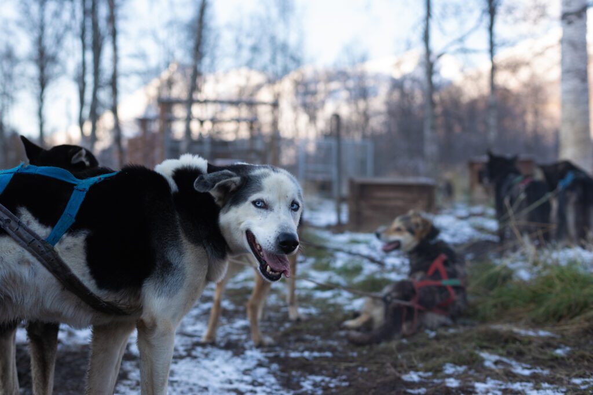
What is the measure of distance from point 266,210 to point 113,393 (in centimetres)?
156

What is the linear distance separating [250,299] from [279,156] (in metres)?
12.7

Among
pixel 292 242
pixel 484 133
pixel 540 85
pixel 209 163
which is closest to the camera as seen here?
pixel 292 242

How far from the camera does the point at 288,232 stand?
238 centimetres

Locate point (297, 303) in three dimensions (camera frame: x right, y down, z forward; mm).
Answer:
(10, 1265, 5938)

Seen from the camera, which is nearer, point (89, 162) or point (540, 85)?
point (89, 162)

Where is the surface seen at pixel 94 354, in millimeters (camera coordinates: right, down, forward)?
(-1051, 818, 2598)

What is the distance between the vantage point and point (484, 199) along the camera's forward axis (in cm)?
1510

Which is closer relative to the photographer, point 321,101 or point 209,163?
point 209,163

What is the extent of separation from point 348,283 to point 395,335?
2.02 metres

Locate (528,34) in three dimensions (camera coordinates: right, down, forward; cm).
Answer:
(644, -453, 1388)

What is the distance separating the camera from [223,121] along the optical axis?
13461 millimetres

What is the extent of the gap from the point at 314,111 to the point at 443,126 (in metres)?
8.44

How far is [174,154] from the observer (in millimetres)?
13188

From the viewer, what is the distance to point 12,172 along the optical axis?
231cm

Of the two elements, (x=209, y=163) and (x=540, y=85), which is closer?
(x=209, y=163)

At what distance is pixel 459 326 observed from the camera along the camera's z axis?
479 cm

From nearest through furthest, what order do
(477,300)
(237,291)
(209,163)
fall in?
1. (209,163)
2. (477,300)
3. (237,291)

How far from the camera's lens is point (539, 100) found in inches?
1099

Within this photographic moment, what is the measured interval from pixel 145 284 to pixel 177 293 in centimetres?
16

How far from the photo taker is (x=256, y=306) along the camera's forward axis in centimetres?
482

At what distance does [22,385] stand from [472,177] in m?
13.6

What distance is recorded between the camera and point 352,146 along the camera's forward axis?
64.6 feet
